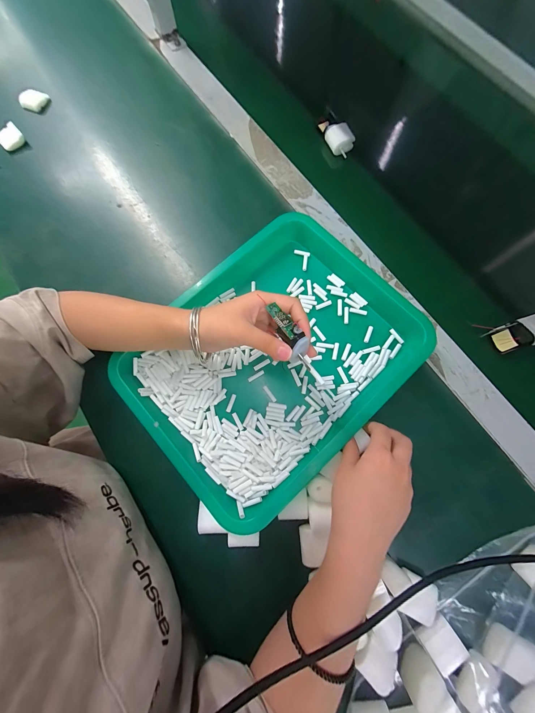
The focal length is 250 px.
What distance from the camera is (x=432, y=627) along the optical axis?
24.8 cm

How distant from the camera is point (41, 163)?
406mm

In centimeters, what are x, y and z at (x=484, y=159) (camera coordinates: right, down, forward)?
(63.7, -57.7, 73.4)

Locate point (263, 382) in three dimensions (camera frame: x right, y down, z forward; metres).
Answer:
(-0.005, 0.033, 0.316)

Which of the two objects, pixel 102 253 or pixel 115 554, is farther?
pixel 102 253

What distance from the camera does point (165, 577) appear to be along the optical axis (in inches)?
9.52

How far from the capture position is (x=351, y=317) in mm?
333

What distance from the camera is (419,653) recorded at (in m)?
0.25

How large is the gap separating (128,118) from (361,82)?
25.22 inches

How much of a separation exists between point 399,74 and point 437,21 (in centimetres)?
13.2

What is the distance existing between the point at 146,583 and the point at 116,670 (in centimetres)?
5.5

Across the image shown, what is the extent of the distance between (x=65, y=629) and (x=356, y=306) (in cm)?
38.8

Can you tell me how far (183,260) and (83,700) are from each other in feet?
1.32

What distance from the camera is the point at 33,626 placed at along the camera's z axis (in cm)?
14.6

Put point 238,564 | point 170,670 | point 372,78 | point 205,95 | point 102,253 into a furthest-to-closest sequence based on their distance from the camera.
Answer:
1. point 372,78
2. point 205,95
3. point 102,253
4. point 238,564
5. point 170,670

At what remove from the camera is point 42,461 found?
0.727ft

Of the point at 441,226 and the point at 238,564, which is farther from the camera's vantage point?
the point at 441,226

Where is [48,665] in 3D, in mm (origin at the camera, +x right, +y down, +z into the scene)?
(-126, 178, 144)

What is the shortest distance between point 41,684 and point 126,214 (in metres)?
0.47

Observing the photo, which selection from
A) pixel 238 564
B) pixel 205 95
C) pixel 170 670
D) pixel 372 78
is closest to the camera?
pixel 170 670

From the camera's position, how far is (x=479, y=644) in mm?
253

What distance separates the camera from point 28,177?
1.302 ft
